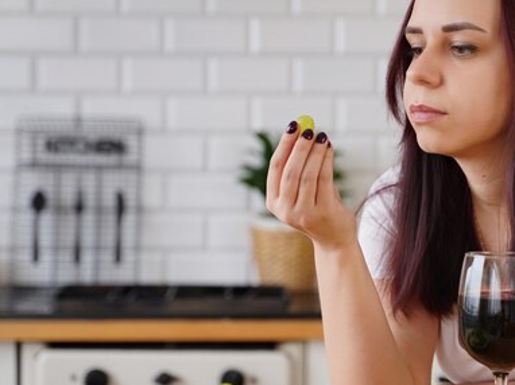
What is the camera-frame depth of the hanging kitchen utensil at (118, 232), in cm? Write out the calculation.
Opposite edges: (120, 190), (119, 263)
Real span across the view ~ 21.0 cm
Span in pixels = sqrt((120 - 119)**2 + (263 - 190)**2) = 73 px
Focal length ~ 1070 px
Depth = focal length * real span / span in pixels = 1070 * 21.0 / 73 = 307.8 cm
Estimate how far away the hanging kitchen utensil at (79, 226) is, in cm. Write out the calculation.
Opposite edges: (79, 188), (78, 264)
Real span across the view ~ 21.8 cm
Span in pixels = sqrt((79 - 78)**2 + (264 - 188)**2) = 76 px
Depth = focal length * real span / span in pixels = 1070 * 21.8 / 76 = 306.9 cm
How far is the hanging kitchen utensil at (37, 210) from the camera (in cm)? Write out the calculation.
Opposite edges: (38, 189), (38, 261)
Real span across the view ~ 20.5 cm
Span in pixels = 261 - 189 = 72 px
Depth = focal length * real span / span in pixels = 1070 * 20.5 / 72 = 304.7 cm
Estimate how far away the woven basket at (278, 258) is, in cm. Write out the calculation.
Opposite edges: (274, 219), (274, 285)
Real span across the view ~ 18.0 cm
Span in pixels = 285 - 219 = 66 px
Depth = focal length * real span / span in pixels = 1070 * 18.0 / 66 = 291.8 cm
